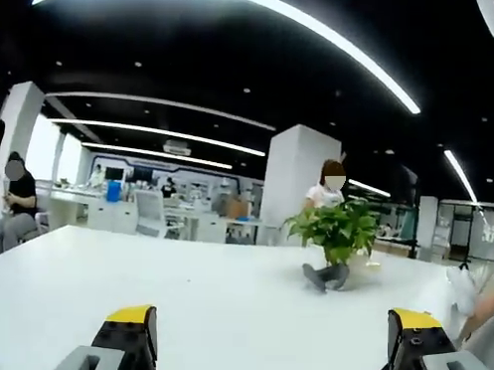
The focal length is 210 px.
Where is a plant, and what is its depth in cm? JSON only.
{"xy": [345, 228], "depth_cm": 69.7}
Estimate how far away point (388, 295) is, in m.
0.61
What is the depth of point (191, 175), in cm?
485.4
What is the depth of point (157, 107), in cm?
301.8
